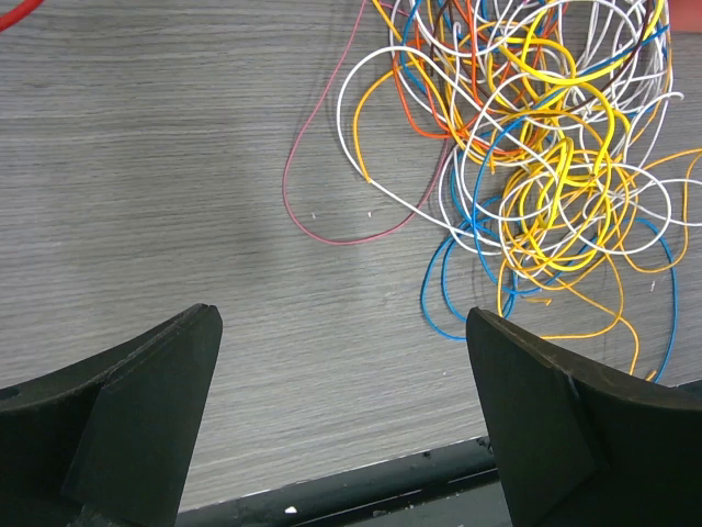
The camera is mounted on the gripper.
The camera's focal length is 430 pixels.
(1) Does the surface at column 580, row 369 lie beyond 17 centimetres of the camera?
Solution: no
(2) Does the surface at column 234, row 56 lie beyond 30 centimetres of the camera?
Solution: no
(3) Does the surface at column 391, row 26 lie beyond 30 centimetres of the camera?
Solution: no
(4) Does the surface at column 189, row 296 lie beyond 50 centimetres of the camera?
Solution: no
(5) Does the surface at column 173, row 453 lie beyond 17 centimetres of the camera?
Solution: no
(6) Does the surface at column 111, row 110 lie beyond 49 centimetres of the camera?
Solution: no
